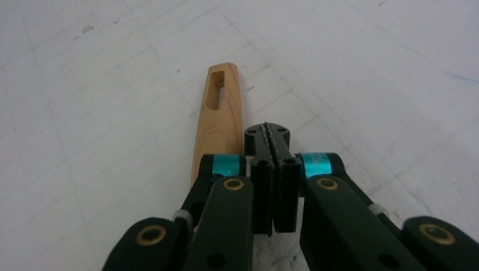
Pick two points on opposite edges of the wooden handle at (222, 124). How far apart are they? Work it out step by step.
Physical size ≈ 1.8 cm
Opposite edges: (199, 122), (241, 127)
Apparent size = √((241 - 199)² + (127 - 122)²) = 42 px
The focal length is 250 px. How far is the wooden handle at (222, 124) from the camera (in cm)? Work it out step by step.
Distance from the camera = focal length · physical size / apparent size = 250 · 1.8 / 42 = 10.7 cm
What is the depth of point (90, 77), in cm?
14.9
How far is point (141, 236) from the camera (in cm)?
5.6
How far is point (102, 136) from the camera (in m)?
0.133
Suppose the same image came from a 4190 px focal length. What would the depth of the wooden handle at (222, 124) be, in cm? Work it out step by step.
Distance from the camera = focal length · physical size / apparent size = 4190 · 1.8 / 42 = 179.6 cm
